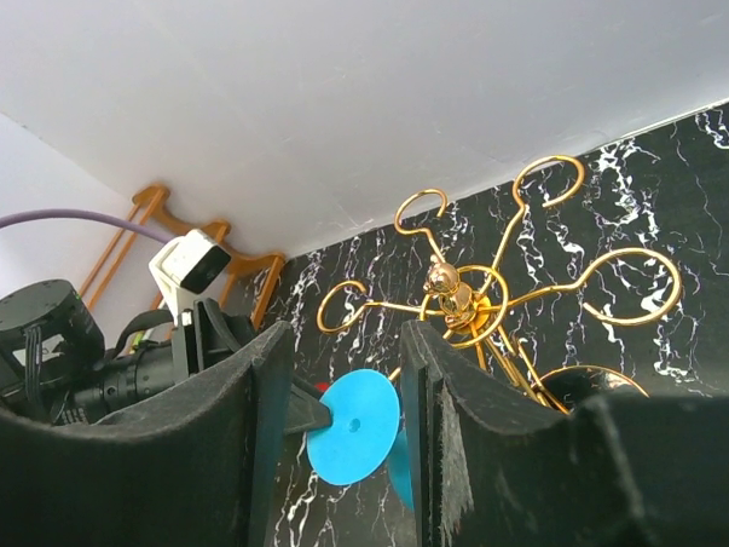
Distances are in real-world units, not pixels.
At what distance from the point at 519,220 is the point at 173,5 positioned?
1.944ft

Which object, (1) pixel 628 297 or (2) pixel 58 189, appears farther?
(2) pixel 58 189

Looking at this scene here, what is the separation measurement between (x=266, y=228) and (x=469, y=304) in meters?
0.773

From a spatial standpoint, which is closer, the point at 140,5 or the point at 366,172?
the point at 140,5

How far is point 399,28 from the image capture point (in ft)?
2.148

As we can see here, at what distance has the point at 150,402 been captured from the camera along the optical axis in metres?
0.084

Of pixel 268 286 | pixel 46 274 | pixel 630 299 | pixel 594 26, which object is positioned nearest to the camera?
pixel 630 299

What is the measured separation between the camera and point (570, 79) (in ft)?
2.186

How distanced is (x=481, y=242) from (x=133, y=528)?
73.2 centimetres

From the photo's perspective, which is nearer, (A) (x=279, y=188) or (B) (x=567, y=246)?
(B) (x=567, y=246)

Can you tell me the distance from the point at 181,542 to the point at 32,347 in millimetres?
296

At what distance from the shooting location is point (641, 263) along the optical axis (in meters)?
0.576

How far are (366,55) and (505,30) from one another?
0.196m

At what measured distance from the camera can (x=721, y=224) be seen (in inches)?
21.40

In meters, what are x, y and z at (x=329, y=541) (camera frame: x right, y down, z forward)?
(-0.046, 0.352, 0.620)

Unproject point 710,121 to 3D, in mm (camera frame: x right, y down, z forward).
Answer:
(467, -205, 627)

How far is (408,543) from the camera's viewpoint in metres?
0.557

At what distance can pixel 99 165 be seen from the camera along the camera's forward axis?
958mm

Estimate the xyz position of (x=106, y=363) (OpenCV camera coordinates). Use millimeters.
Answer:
(-185, 65, 342)

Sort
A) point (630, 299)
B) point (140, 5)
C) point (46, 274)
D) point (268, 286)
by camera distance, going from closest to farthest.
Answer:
1. point (630, 299)
2. point (140, 5)
3. point (46, 274)
4. point (268, 286)

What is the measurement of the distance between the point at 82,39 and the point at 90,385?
2.154 feet

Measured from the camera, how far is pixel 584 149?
0.732 meters

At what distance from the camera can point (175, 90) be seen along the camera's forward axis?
79.2cm
